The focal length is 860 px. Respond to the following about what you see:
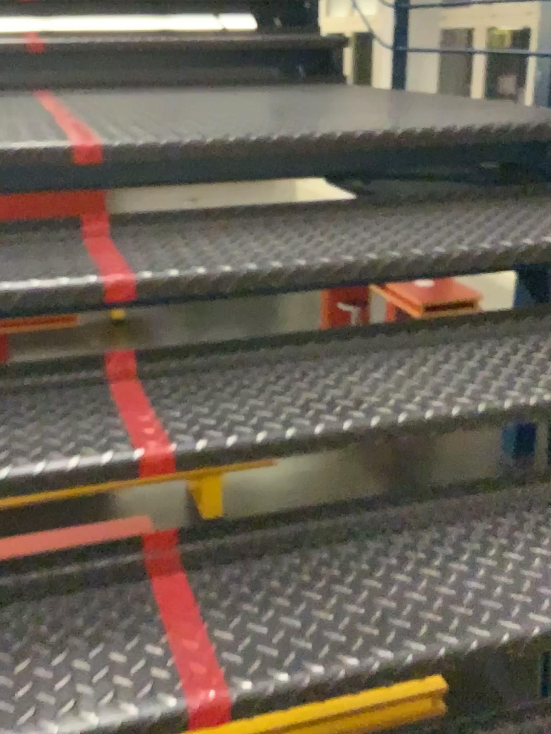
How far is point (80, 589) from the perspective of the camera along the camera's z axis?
1.16 metres

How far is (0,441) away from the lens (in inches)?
47.4

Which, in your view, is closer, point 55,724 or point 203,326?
point 55,724

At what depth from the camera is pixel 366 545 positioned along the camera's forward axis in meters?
1.26

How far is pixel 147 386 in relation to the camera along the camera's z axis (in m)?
1.36

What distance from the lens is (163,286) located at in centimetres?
140

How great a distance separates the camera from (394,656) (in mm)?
1049

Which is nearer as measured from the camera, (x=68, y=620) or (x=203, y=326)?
(x=68, y=620)

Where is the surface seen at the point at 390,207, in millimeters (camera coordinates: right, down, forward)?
(232, -323, 1732)

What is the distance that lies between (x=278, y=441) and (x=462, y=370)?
381 millimetres

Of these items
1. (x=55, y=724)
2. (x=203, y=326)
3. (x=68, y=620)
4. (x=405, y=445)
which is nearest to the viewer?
(x=55, y=724)

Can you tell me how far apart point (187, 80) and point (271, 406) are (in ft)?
6.52

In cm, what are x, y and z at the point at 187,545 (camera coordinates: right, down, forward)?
(-13, 26, 126)

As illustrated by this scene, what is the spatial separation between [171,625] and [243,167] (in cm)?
103

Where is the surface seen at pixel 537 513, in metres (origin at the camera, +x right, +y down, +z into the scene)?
(0.41, 0.23, 1.35)

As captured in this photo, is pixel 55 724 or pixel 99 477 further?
pixel 99 477

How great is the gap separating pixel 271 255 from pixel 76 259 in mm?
341

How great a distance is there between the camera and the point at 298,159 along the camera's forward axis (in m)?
1.80

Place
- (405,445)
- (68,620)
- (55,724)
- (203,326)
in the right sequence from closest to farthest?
1. (55,724)
2. (68,620)
3. (405,445)
4. (203,326)

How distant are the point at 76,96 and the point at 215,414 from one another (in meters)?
1.53

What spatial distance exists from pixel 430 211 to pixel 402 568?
2.61 ft

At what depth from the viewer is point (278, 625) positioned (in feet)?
3.58

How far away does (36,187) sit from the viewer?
63.3 inches
